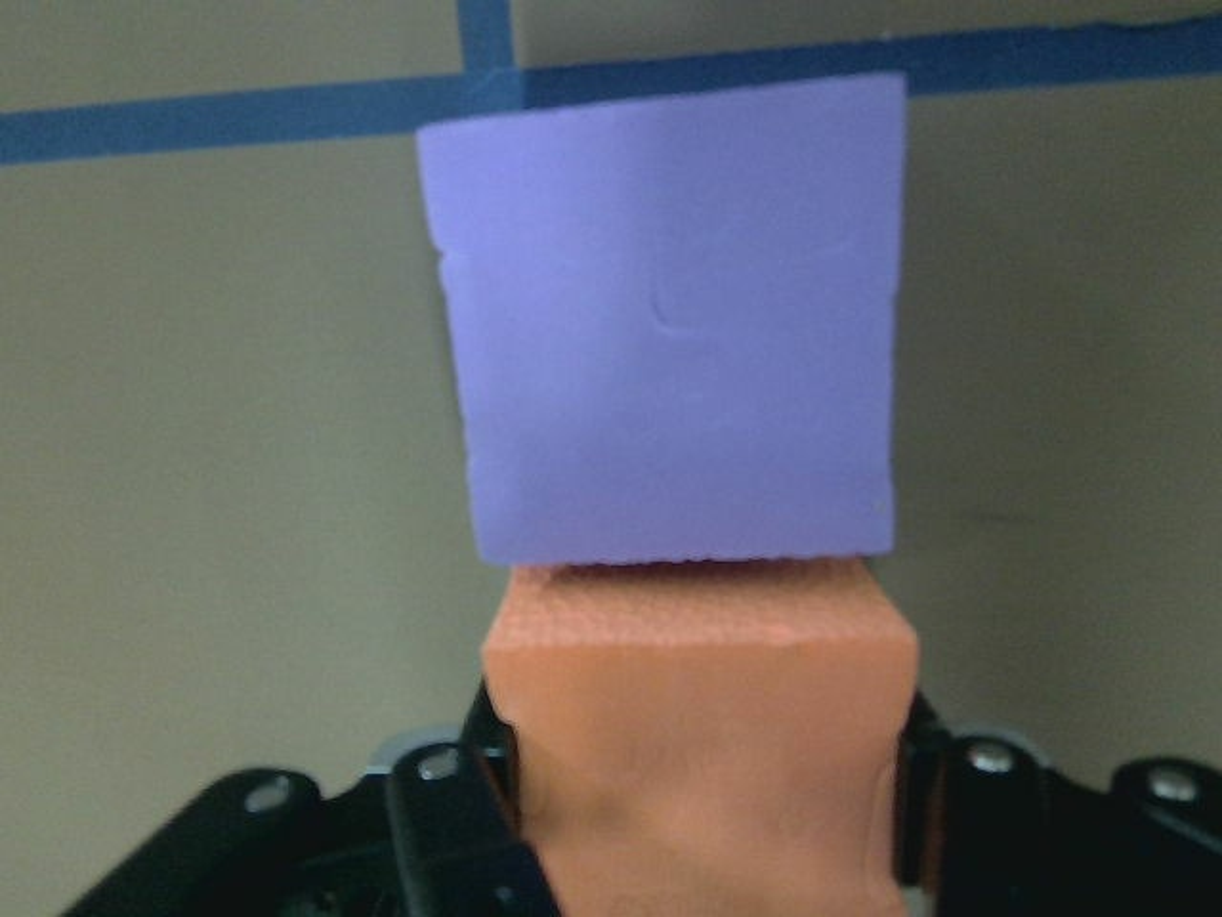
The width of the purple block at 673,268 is 6 cm.
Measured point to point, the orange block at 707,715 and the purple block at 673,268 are 6 cm apart.
